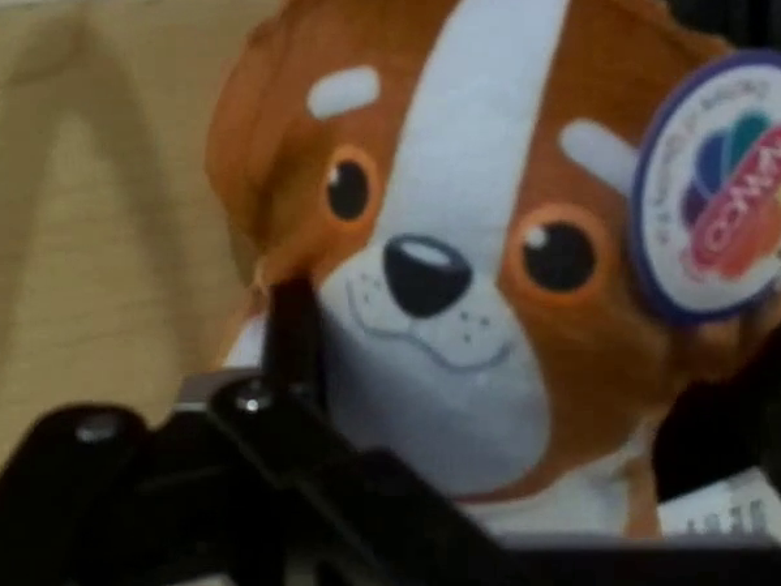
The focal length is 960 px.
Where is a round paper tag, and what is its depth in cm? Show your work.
Position in the image: (739, 141)
Endpoints: (709, 319), (753, 51)
Size in the image = sqrt((753 - 709)^2 + (319 - 51)^2) = 272 px
True size: about 3.6 cm
Depth = focal length * true size / size in the image = 960 * 3.6 / 272 = 12.7 cm
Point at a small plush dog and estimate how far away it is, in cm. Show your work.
Position in the image: (455, 80)
Endpoints: (241, 55), (739, 368)
Size in the image = sqrt((739 - 241)^2 + (368 - 55)^2) = 588 px
True size: about 9.1 cm
Depth = focal length * true size / size in the image = 960 * 9.1 / 588 = 14.9 cm
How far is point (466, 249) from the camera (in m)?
0.135
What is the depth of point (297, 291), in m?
0.154
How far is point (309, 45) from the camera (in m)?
0.150
